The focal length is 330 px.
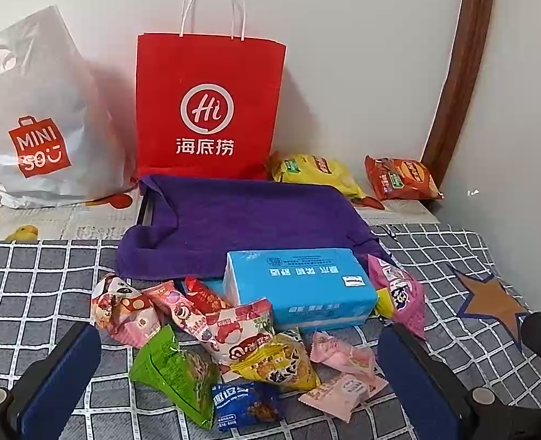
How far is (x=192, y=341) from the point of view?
0.32 m

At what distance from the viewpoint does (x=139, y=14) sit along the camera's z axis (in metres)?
0.47

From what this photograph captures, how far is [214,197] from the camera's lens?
21.98 inches

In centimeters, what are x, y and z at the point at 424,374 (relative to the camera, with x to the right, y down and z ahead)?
(4.2, 4.1, 7.6)

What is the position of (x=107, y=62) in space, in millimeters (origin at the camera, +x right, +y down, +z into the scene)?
(-286, -289, 501)

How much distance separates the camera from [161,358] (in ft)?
0.80

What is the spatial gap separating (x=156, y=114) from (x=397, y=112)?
1.767 feet

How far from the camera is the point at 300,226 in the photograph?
1.757 ft

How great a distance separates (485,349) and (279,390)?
29.1 centimetres

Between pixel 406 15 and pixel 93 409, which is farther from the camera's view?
pixel 406 15

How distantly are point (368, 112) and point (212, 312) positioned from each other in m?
0.58

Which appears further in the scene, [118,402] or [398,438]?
[398,438]

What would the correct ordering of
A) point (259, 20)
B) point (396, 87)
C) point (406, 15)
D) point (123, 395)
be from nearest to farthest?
point (123, 395) → point (259, 20) → point (406, 15) → point (396, 87)

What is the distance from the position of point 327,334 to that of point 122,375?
0.735ft

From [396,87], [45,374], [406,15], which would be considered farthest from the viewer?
[396,87]

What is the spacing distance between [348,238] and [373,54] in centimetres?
40.8

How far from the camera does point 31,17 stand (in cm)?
28.1

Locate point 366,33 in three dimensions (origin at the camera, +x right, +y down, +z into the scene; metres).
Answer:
(0.205, -0.383, 0.593)

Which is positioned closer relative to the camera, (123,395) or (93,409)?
(93,409)

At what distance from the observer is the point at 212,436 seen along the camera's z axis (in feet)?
0.76

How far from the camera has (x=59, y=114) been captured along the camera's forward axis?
391 millimetres

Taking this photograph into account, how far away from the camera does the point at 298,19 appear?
55.1cm

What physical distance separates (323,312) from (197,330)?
0.433 ft
